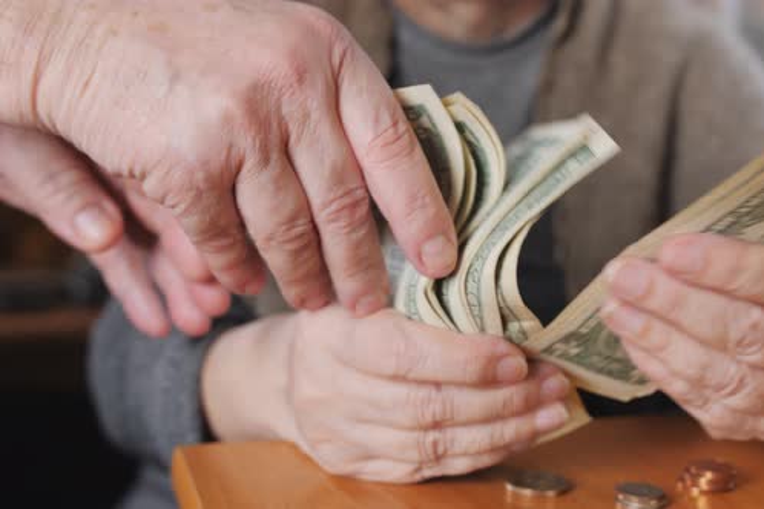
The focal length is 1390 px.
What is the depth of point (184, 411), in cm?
61.1
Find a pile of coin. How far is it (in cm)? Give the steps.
Pixel: (708, 477)
Edge pixels: (678, 480), (737, 474)
Span in pixels = √((737 - 678)² + (480 - 474)²) = 59 px
Physical span ≈ 2.2 cm
Depth = focal length × physical span / span in pixels = 1390 × 2.2 / 59 = 51.8 cm
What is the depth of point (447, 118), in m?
0.508
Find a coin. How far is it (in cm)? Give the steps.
Pixel: (537, 483)
Edge pixels: (507, 483), (573, 485)
Span in pixels = √((573 - 507)² + (485 - 483)²) = 66 px
Physical span ≈ 2.4 cm
Depth = focal length × physical span / span in pixels = 1390 × 2.4 / 66 = 50.5 cm
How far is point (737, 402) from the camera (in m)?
0.524
